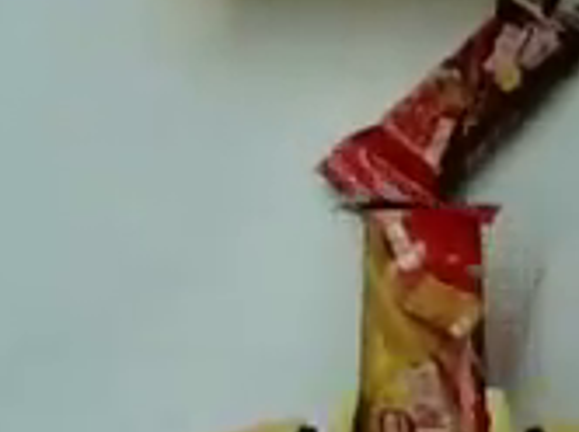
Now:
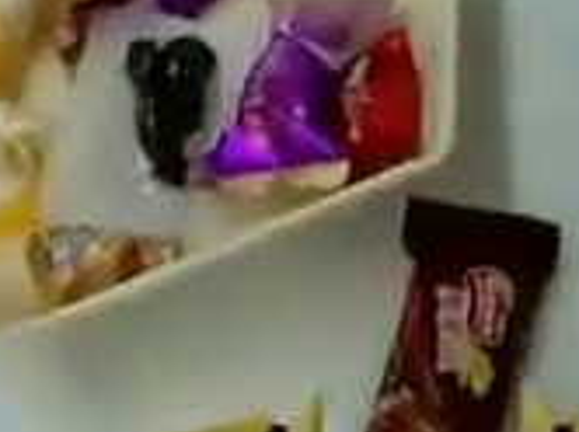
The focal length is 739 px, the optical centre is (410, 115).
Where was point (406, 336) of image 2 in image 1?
[470, 45]
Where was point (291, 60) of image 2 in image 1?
out of view
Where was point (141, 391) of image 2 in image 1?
[281, 29]
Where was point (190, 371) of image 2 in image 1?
[321, 27]
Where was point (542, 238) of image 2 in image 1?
out of view
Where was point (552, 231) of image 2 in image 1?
out of view
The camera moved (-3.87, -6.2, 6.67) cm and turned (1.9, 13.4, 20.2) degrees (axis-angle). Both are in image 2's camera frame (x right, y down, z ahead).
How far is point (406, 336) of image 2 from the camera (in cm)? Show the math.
Match in image 1: (470, 45)
Lens distortion: too large to triangulate
Depth by eye ~ 15.6 cm
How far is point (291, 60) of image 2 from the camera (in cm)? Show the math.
Match in image 1: out of view, so can't triangulate
Depth by eye ~ 19.1 cm
